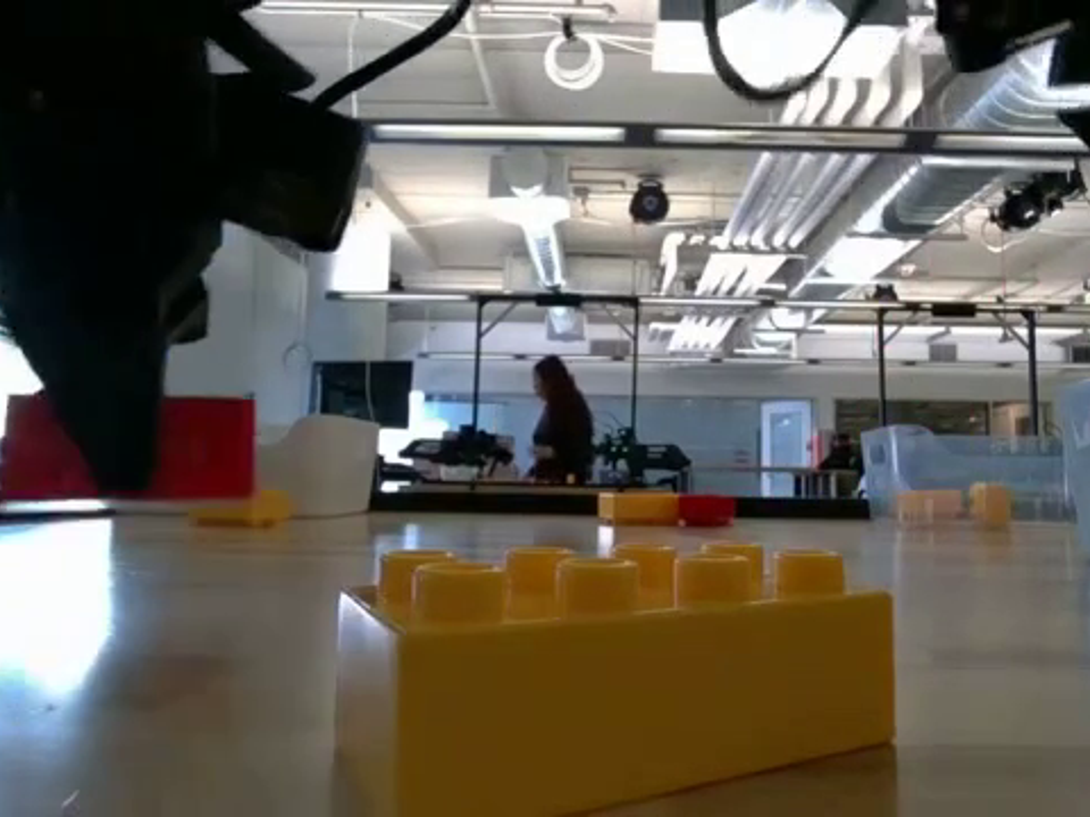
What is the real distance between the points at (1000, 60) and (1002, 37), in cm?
4.7
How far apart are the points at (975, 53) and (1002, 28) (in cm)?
2.3
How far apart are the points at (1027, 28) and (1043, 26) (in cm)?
0.6
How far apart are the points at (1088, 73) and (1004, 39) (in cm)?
8.1
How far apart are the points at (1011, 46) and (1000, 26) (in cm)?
2.0
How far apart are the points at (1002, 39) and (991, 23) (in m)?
0.020
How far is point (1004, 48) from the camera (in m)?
0.301
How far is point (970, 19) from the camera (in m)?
0.305
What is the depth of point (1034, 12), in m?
0.285
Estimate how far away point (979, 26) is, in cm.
28.8
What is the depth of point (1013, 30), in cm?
29.7
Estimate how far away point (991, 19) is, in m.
0.285
